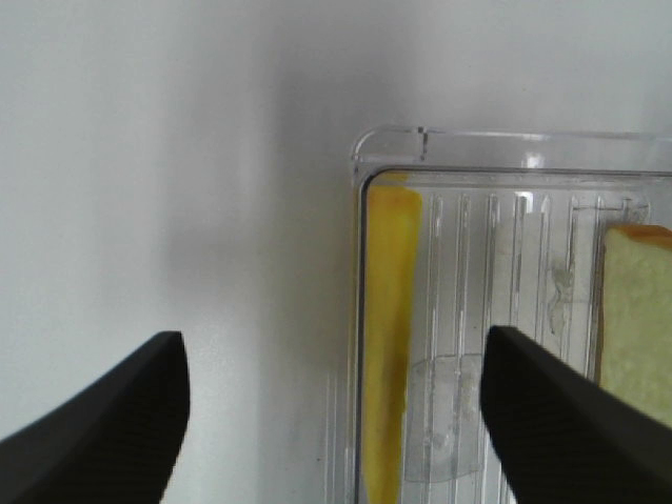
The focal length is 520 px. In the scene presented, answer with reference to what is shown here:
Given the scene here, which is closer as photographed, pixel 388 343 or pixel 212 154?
pixel 388 343

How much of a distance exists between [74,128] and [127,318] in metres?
0.068

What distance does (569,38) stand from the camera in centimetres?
19.6

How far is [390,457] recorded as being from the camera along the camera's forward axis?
0.458 feet

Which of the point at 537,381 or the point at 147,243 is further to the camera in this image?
the point at 147,243

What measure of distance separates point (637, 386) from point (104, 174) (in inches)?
8.00

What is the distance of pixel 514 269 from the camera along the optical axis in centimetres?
20.6

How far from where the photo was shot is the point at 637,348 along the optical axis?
19.0cm

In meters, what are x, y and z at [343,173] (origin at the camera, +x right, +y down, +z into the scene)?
(0.003, -0.029, 0.192)

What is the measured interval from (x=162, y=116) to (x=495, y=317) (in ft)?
0.480

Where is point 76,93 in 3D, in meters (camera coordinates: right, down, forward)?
(-0.088, -0.054, 0.175)

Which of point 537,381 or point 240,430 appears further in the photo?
point 240,430

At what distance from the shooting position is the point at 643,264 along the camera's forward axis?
0.611ft

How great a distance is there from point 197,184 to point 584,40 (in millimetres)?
155

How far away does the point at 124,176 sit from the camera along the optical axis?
0.181 metres

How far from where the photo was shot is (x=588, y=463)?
0.079m

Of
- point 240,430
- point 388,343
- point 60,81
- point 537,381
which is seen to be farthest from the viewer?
point 240,430

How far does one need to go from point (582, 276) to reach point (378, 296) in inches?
4.42

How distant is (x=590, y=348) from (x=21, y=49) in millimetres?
236

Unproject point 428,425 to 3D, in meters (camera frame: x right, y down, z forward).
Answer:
(0.036, 0.069, 0.210)

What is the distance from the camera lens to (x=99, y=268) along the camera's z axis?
0.185 metres

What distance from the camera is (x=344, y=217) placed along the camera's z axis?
19.4 centimetres

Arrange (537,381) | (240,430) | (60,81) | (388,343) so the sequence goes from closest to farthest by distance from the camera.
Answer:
(537,381) → (388,343) → (60,81) → (240,430)
